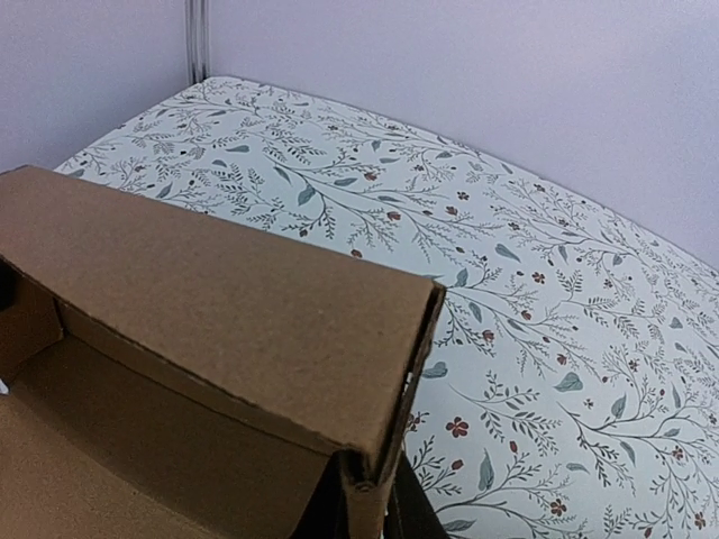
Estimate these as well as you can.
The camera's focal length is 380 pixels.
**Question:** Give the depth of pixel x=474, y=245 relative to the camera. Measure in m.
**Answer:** Approx. 0.401 m.

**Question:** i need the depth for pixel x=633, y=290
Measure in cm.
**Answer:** Approx. 39.7 cm.

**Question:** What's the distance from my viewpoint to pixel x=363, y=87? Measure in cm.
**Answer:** Approx. 56.8 cm.

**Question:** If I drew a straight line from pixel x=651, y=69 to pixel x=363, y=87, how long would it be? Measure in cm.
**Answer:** Approx. 43.7 cm.

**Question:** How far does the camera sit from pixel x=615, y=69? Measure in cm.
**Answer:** Approx. 39.1 cm.

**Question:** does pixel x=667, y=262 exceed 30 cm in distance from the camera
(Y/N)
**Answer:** Y.

